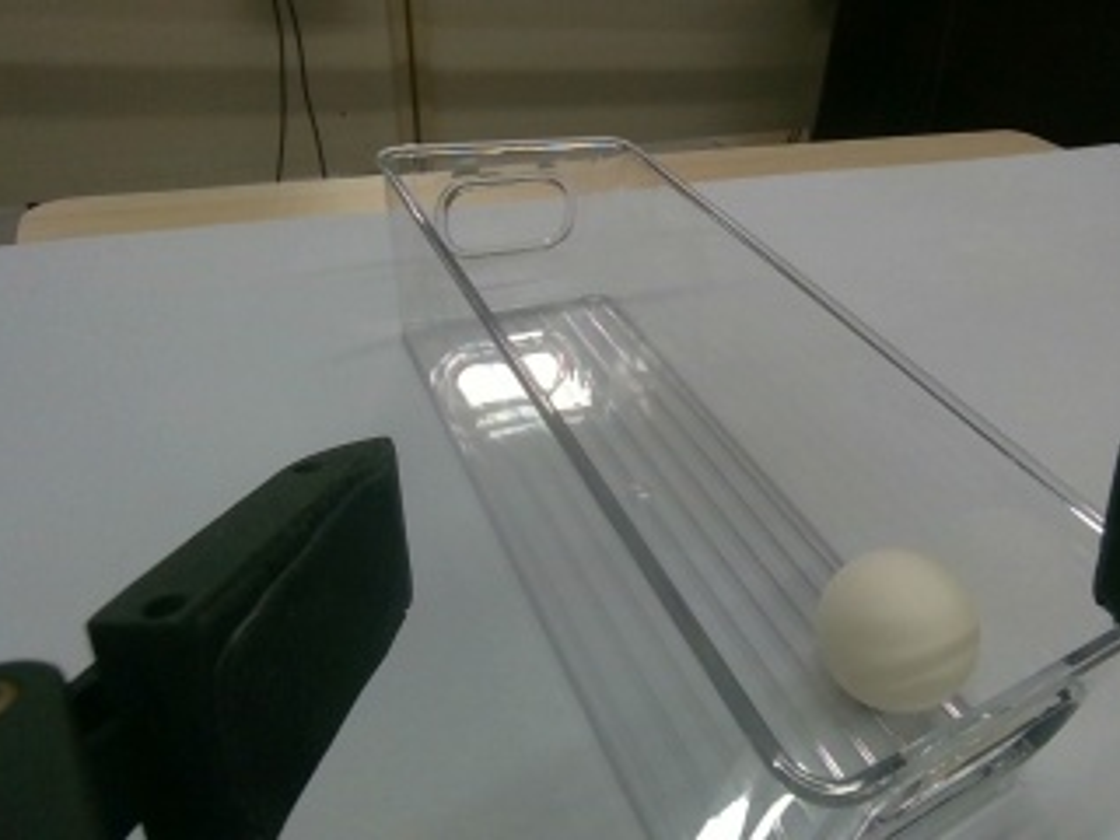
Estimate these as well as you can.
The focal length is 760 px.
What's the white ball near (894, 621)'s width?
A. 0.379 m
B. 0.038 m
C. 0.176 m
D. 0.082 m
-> B
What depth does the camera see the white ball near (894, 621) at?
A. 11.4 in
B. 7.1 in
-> B
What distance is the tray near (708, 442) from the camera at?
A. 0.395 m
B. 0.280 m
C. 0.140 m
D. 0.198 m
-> B
